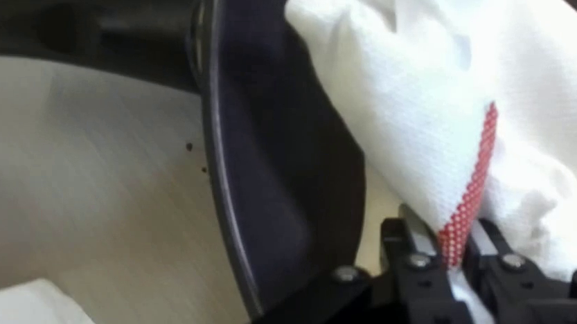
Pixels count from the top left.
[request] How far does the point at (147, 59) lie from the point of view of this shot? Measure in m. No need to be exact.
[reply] It's about 0.21 m away.
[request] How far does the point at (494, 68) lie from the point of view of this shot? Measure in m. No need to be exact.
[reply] It's about 0.16 m away.
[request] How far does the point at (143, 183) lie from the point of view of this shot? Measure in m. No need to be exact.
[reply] It's about 0.30 m away.
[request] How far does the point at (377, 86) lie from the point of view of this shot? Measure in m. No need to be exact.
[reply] It's about 0.14 m away.
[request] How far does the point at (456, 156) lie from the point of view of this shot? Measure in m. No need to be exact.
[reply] It's about 0.14 m away.
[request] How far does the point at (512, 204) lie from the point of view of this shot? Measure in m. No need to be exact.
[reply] It's about 0.15 m away.
